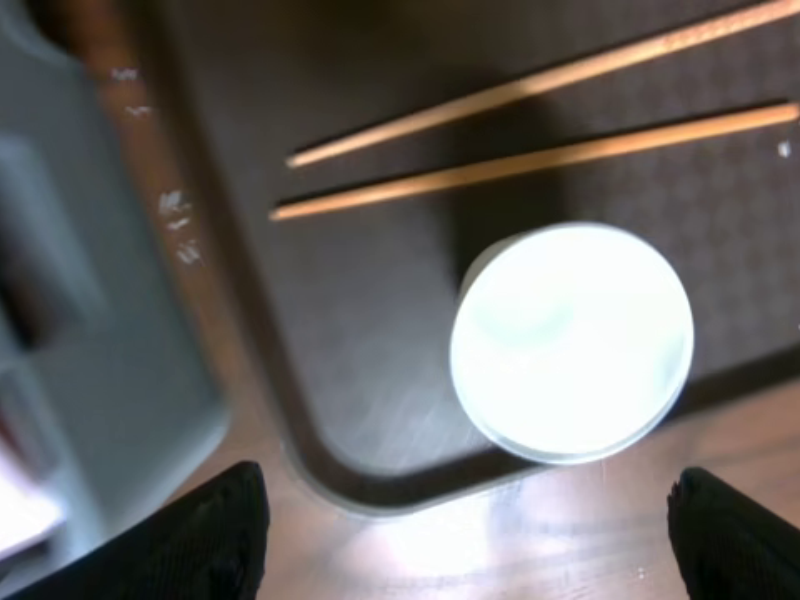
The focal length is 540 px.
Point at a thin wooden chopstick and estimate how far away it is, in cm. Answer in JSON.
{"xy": [750, 119], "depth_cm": 24.8}
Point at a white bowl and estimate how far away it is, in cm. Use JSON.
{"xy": [572, 330], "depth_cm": 16.9}
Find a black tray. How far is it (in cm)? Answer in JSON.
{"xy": [275, 74], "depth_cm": 22.1}
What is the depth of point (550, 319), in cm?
16.7
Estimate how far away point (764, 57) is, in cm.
24.6
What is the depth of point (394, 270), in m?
0.242
